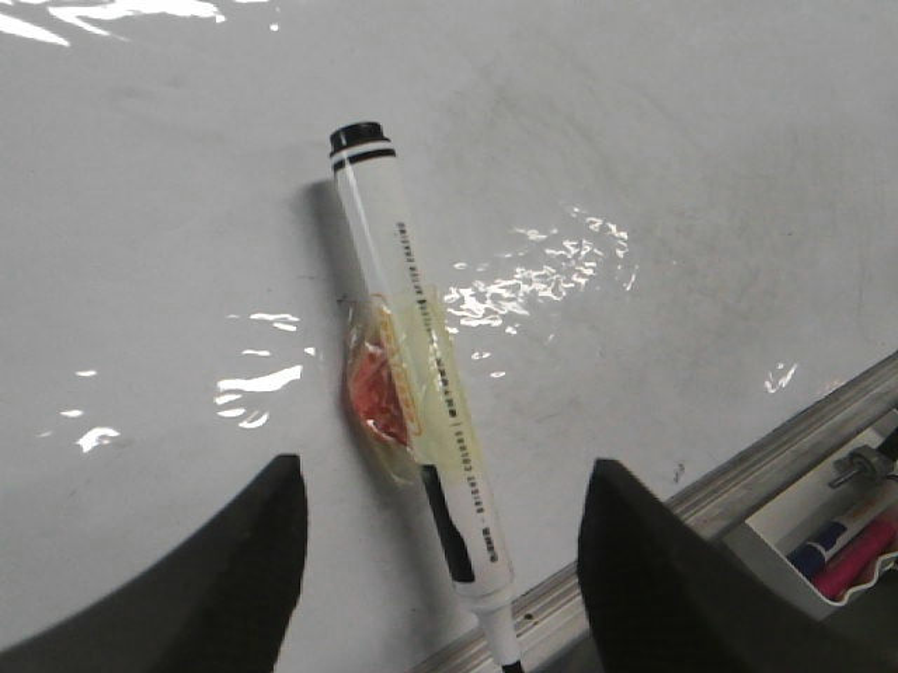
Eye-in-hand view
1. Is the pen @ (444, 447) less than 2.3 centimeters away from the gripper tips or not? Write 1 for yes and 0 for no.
0
